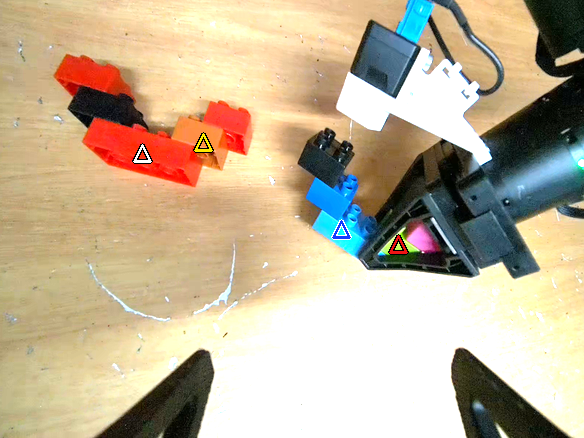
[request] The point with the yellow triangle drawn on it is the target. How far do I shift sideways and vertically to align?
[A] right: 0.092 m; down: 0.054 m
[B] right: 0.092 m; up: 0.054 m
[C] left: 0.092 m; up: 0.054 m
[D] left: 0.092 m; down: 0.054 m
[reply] [C] left: 0.092 m; up: 0.054 m
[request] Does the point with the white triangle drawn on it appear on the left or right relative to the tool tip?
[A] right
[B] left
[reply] [B] left
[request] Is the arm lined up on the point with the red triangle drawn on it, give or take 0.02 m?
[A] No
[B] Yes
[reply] [A] No
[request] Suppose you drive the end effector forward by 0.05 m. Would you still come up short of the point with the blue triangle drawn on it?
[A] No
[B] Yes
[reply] [B] Yes
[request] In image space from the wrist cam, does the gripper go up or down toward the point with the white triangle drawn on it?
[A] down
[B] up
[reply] [B] up
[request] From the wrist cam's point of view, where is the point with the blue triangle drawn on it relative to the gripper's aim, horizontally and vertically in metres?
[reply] right: 0.012 m; up: 0.001 m
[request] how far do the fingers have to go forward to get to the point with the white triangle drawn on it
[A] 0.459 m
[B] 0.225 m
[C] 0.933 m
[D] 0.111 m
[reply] [D] 0.111 m
